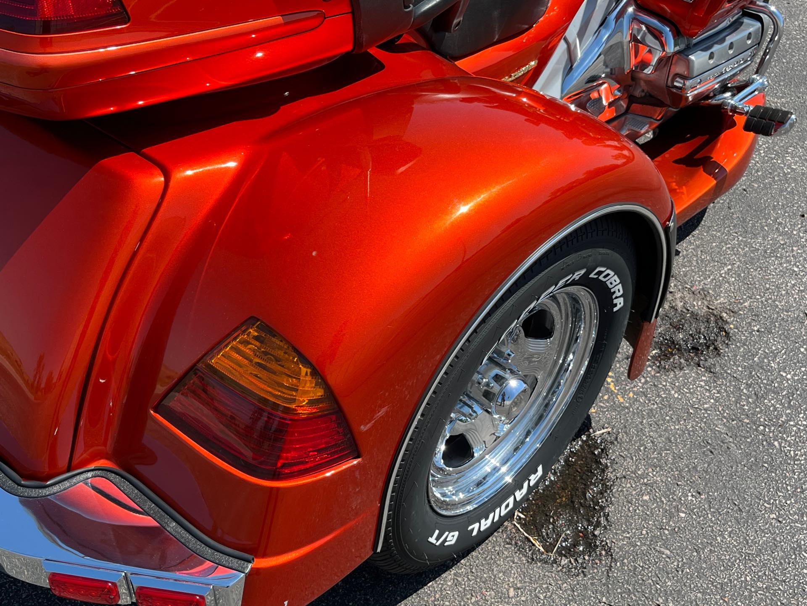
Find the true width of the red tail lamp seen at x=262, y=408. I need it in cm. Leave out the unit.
21

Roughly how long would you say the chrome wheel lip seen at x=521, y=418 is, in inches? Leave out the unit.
16

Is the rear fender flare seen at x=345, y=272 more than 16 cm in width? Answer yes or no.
yes

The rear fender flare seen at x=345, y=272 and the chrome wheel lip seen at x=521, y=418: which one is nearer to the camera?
rear fender flare

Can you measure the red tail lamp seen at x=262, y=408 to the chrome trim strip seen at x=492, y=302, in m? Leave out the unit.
0.31

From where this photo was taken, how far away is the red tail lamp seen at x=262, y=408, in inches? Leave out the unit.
48

